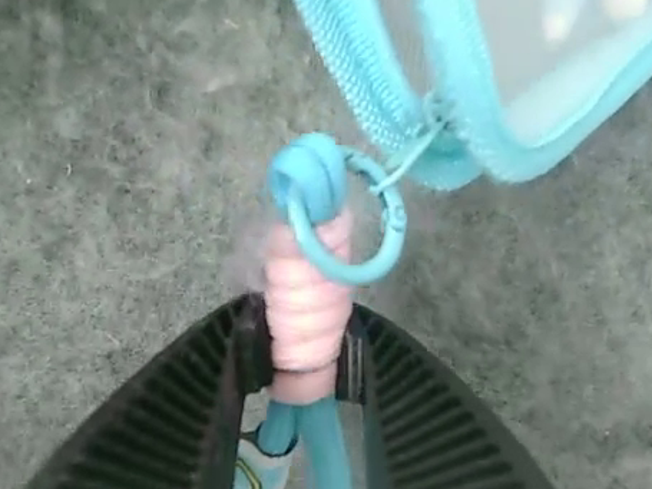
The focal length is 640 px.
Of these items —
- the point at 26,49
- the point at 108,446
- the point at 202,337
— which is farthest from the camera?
the point at 26,49

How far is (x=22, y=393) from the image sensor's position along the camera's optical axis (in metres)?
0.185

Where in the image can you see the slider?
[429, 126]

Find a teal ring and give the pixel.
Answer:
[371,237]

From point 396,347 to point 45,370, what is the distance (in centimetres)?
11.4

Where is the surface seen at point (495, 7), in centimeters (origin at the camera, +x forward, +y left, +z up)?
(20.3, -5.4, 7.6)

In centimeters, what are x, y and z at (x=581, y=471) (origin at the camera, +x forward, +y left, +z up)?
(21.5, -8.4, -7.5)

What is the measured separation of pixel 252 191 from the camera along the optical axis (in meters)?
0.192

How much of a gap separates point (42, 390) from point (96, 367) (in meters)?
0.015

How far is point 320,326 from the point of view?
0.124 m

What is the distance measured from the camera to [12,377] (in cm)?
18.4

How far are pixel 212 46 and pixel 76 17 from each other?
1.47 inches

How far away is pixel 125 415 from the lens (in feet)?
0.314

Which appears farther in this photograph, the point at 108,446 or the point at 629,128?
the point at 629,128

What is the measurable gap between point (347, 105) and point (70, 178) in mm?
82

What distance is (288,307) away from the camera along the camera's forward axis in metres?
0.124

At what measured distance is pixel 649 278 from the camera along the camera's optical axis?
220 millimetres

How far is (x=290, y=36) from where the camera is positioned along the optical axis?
0.191 m

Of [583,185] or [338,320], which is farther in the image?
[583,185]
